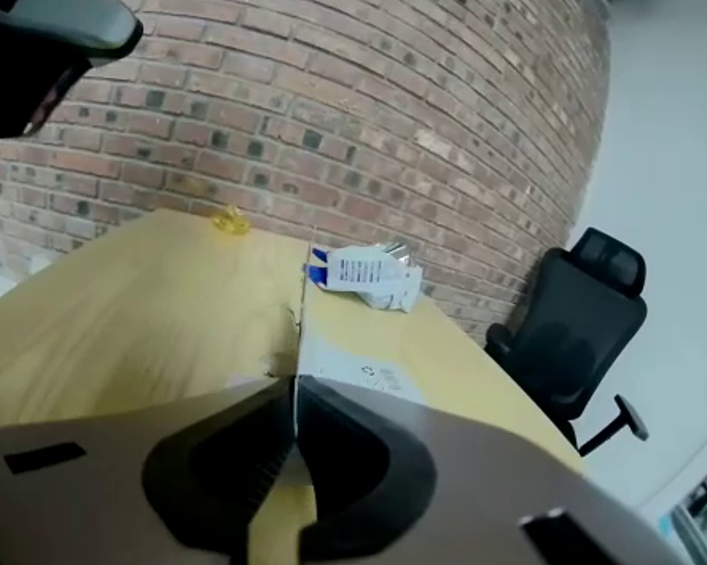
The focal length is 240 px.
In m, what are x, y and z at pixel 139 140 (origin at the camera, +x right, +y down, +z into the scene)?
(-0.467, -0.317, 0.344)

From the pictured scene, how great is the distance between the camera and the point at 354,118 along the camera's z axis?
49.9cm

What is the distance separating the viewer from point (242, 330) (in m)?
0.225

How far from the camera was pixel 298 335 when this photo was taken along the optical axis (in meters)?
0.258

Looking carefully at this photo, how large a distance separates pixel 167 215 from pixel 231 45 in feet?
1.350

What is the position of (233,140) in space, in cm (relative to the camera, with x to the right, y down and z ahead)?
(-25.7, -31.6, 43.1)

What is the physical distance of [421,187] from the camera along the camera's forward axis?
64.4cm

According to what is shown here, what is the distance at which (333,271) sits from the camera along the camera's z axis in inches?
13.10

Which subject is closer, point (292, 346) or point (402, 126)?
point (292, 346)

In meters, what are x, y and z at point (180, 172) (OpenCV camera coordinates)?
(-0.385, -0.249, 0.418)

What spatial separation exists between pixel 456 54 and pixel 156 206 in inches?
35.03

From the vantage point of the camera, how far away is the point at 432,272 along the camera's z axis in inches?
31.85

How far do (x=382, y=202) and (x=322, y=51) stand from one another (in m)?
0.403

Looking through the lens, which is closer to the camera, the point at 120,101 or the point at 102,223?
the point at 120,101

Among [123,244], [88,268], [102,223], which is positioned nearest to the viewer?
[88,268]

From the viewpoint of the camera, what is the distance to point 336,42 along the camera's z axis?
39.5cm

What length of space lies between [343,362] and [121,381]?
7.71 inches

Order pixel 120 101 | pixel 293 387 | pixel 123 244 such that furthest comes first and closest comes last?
pixel 120 101
pixel 123 244
pixel 293 387

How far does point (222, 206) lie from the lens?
492 millimetres

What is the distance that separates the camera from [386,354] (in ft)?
0.936

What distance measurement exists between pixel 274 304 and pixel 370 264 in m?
0.136

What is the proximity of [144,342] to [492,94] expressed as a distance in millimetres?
965

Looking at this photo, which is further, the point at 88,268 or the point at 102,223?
the point at 102,223
